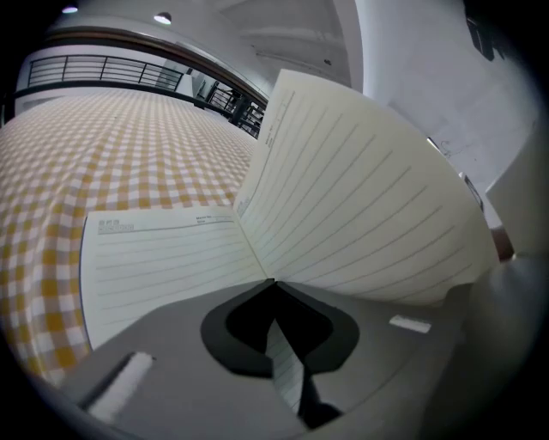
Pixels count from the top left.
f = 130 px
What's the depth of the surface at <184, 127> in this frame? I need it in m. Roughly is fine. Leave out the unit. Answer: 0.23
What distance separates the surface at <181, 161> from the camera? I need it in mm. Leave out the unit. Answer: 161
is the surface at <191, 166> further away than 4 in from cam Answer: Yes
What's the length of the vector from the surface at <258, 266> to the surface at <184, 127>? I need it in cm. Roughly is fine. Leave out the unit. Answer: 35
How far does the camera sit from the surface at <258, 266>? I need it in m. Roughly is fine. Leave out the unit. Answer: 0.14
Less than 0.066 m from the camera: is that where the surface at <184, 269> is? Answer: No
